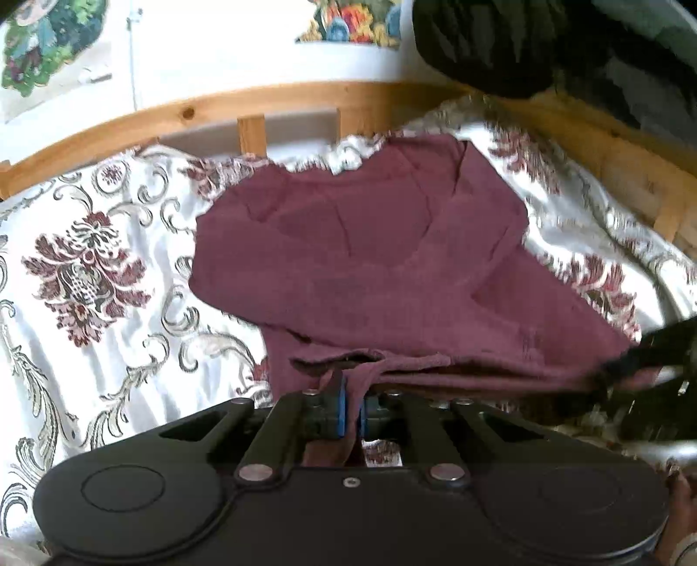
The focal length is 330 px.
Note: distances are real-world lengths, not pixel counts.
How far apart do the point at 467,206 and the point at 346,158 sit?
0.228 meters

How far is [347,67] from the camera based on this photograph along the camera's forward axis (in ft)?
1.764

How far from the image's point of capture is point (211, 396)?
24.0cm

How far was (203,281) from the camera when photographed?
12.27 inches

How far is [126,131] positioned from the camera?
38.1 centimetres

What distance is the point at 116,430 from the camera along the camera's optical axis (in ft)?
0.633

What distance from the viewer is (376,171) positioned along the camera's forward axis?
0.468 meters

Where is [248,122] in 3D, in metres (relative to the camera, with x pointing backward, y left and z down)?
(-0.477, 0.177, -0.303)

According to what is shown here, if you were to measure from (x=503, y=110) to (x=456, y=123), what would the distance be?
0.115m

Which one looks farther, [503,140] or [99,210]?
[503,140]

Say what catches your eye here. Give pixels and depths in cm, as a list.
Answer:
- bed rail (196,113): 42.5 cm
- bedspread (109,305): 27.5 cm

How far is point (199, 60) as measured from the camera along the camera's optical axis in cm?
41.5

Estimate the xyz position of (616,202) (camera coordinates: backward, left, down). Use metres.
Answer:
(-0.394, -0.442, -0.165)

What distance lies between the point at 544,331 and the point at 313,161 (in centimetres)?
42.9

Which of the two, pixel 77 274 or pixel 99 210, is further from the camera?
pixel 99 210

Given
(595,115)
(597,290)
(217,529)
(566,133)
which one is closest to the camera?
(217,529)

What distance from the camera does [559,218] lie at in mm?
415

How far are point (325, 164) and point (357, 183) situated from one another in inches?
4.16
